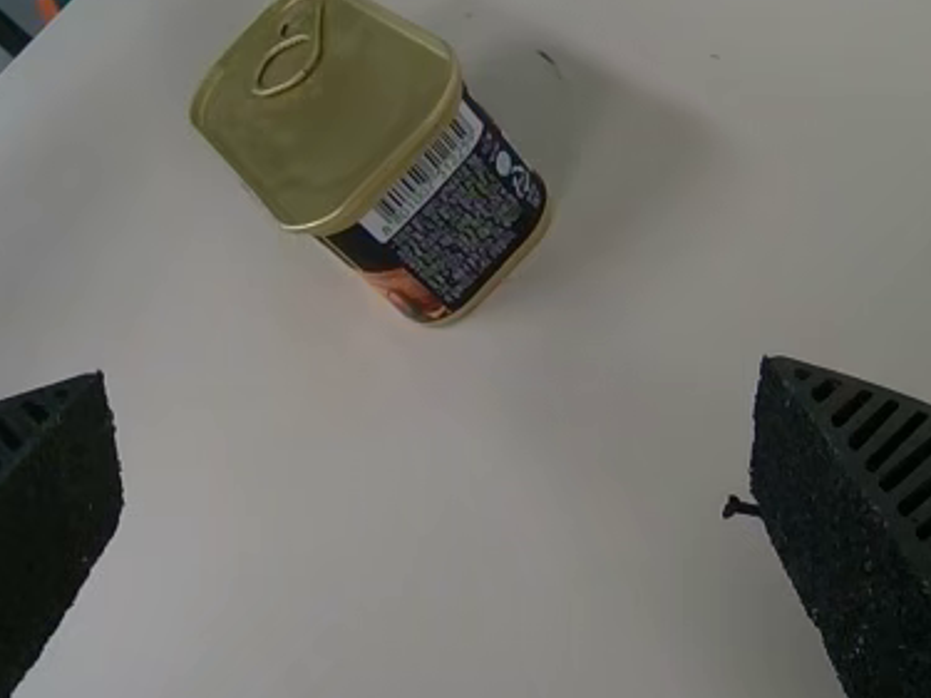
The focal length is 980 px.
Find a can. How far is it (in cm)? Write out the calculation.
Pixel: (338, 110)
Edges: (296, 232), (457, 70)
Size in pixels = √((457 - 296)² + (232 - 70)²) = 228 px
True size ≈ 5.1 cm
Depth = focal length × true size / size in pixels = 980 × 5.1 / 228 = 21.9 cm
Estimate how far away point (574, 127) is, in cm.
26.4
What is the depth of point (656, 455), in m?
0.201
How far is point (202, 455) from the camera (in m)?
0.283
